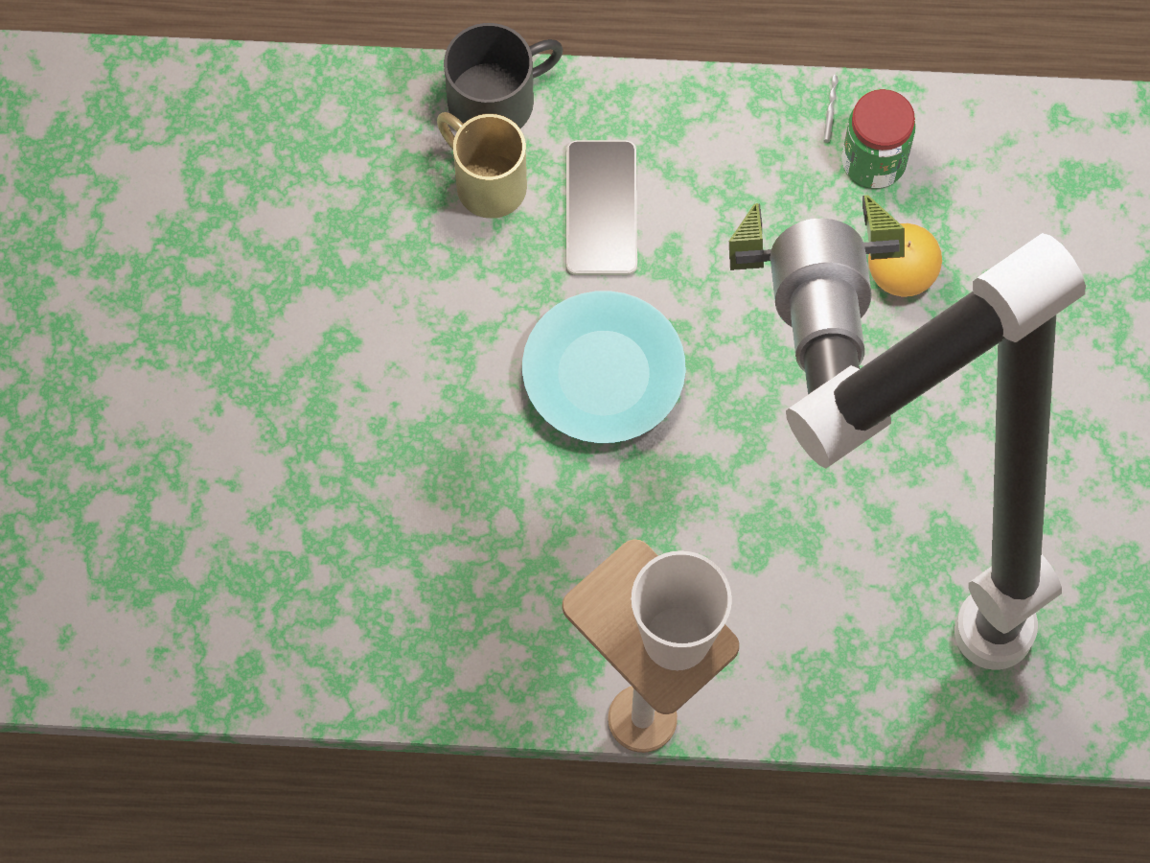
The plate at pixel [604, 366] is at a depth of 2.77 m.
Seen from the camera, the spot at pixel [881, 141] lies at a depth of 2.75 m.
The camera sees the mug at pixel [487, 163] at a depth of 2.85 m.
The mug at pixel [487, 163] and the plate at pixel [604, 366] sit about 0.24 m from each other.
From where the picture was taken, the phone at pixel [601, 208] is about 2.83 m away.
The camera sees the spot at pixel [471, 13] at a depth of 3.64 m.
